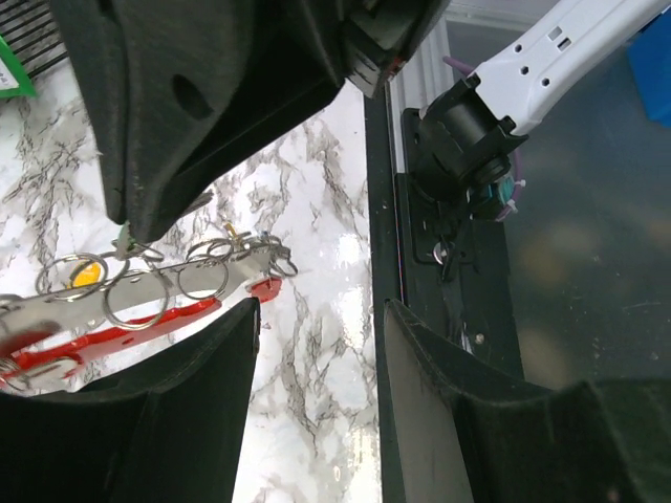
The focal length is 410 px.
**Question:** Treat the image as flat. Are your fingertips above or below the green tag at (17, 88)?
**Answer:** Below

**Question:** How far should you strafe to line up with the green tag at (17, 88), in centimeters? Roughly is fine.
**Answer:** Left: 29 cm

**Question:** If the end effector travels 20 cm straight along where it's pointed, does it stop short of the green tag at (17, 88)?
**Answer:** Yep

